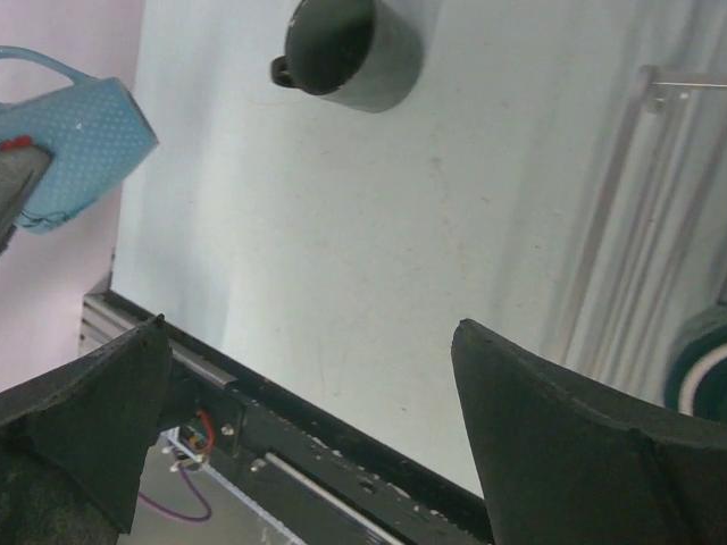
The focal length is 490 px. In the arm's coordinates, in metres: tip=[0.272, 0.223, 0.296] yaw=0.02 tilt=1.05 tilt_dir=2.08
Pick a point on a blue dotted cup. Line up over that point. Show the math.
Blue dotted cup: pixel (82, 119)
Going straight down, the gripper lands at: (551, 290)
Gap right in the picture ~ -0.214 m
Gap up in the picture ~ 0.111 m
Picture right, in the arm's axes = (cos(yaw), sin(yaw)) = (cos(0.02), sin(0.02)) = (1.000, 0.020)
Picture up, in the arm's axes = (-sin(yaw), cos(yaw)) = (-0.020, 1.000)
Move = gap right * picture right + gap up * picture up = -0.214 * (1.000, 0.020) + 0.111 * (-0.020, 1.000) = (-0.216, 0.107) m
New position = tip + move = (0.272, 0.223) + (-0.216, 0.107) = (0.056, 0.330) m
Distance to move = sqrt((-0.216)**2 + 0.107**2) = 0.241 m
Lined up before the move (within 0.02 m)? 0.241 >= 0.02, so no
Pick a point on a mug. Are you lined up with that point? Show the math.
Mug: pixel (373, 48)
Going straight down, the gripper lands at: (551, 290)
Gap right in the picture ~ -0.101 m
Gap up in the picture ~ 0.180 m
Picture right, in the arm's axes = (cos(yaw), sin(yaw)) = (cos(0.02), sin(0.02)) = (1.000, 0.020)
Picture up, in the arm's axes = (-sin(yaw), cos(yaw)) = (-0.020, 1.000)
Move = gap right * picture right + gap up * picture up = -0.101 * (1.000, 0.020) + 0.180 * (-0.020, 1.000) = (-0.105, 0.178) m
New position = tip + move = (0.272, 0.223) + (-0.105, 0.178) = (0.167, 0.401) m
Distance to move = sqrt((-0.105)**2 + 0.178**2) = 0.207 m
Lined up (within 0.02 m)? 0.207 >= 0.02, so no
